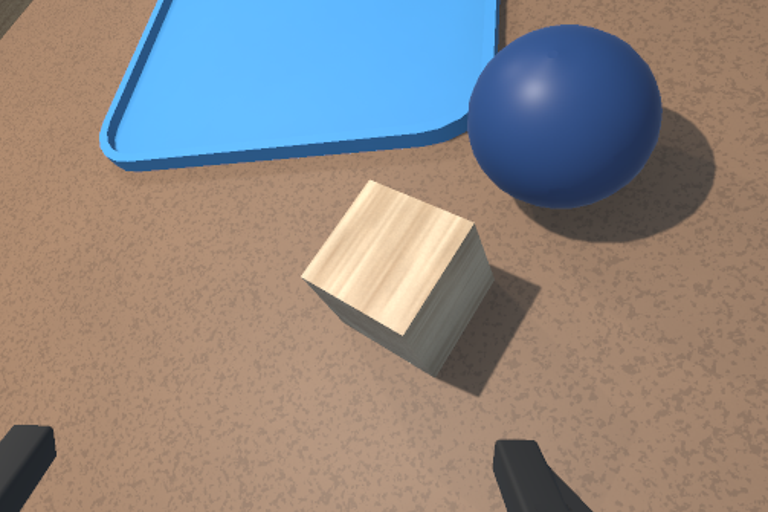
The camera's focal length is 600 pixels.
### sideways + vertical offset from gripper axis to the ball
right by 8 cm, up by 5 cm

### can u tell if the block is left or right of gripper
right

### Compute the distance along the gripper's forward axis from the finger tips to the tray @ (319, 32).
~27 cm

